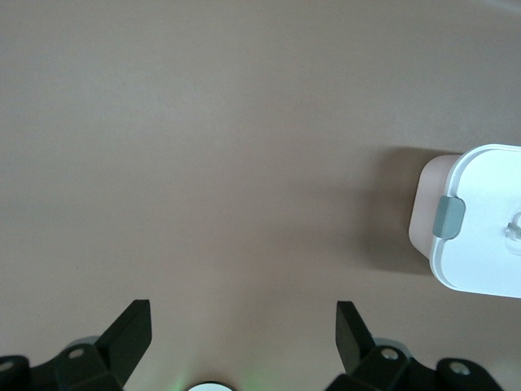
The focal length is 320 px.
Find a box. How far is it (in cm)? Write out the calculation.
Position in the image: (481, 243)
Edge pixels: (464, 154), (464, 291)
Apparent size = 291 - 154 = 137 px
Physical size ≈ 22.0 cm
Distance from the camera = focal length * physical size / apparent size = 320 * 22.0 / 137 = 51.4 cm
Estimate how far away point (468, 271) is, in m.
0.499
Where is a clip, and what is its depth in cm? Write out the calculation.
Position in the image: (448, 218)
Edge pixels: (444, 238), (454, 197)
Apparent size = sqrt((454 - 444)^2 + (238 - 197)^2) = 42 px
Physical size ≈ 6.5 cm
Distance from the camera = focal length * physical size / apparent size = 320 * 6.5 / 42 = 49.5 cm
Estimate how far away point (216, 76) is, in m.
0.580
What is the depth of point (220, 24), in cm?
56.4
